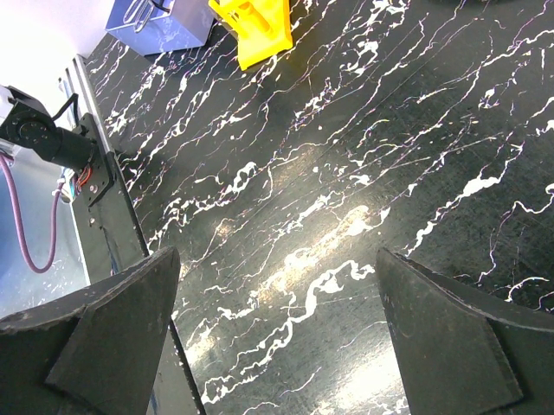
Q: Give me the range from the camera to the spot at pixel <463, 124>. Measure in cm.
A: 30.0 cm
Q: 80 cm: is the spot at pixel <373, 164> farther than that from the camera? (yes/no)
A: no
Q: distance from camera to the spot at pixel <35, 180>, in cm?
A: 71.7 cm
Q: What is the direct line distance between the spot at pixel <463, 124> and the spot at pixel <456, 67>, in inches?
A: 2.4 in
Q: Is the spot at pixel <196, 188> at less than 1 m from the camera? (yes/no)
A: yes
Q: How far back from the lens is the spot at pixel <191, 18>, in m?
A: 0.481 m
